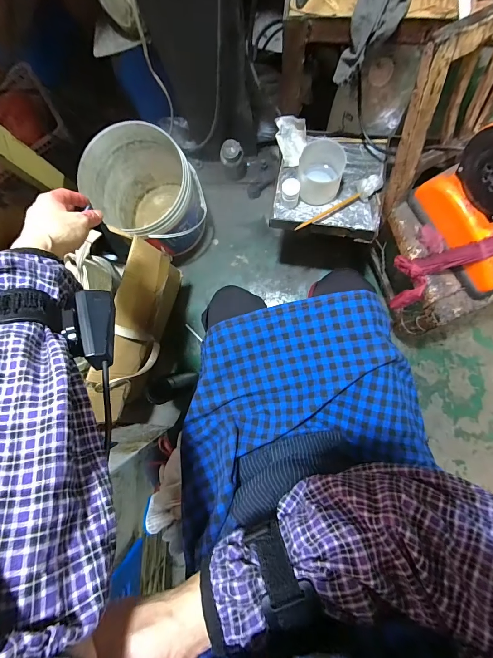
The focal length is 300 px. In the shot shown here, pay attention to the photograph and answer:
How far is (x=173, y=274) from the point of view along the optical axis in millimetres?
927

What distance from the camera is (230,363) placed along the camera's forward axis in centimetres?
42.6

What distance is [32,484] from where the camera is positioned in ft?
0.530

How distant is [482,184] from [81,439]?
619 millimetres

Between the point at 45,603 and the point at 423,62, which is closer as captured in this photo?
the point at 45,603

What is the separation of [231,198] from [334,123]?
365mm

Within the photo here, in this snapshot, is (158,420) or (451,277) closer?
(451,277)

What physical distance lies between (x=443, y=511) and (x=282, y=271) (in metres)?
0.800

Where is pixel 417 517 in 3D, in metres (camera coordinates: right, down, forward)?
(0.109, 0.120, 0.190)

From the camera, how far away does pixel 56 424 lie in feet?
0.591

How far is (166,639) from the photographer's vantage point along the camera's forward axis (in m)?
0.190

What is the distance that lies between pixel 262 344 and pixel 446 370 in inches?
27.85

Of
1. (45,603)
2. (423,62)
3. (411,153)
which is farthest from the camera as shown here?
(411,153)

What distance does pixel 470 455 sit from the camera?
84.3 cm

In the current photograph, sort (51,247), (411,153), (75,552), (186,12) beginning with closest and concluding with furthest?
(75,552), (51,247), (411,153), (186,12)

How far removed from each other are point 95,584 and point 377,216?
704mm

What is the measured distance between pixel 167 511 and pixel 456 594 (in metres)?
0.439

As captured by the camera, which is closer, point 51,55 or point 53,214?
point 53,214

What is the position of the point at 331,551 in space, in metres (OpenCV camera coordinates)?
(0.056, 0.147, 0.197)

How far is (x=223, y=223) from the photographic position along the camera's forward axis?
3.207 ft

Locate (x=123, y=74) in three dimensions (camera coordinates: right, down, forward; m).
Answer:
(-0.319, -0.657, 0.771)

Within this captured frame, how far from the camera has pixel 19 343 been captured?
0.208 m

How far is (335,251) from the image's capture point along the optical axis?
0.919 meters
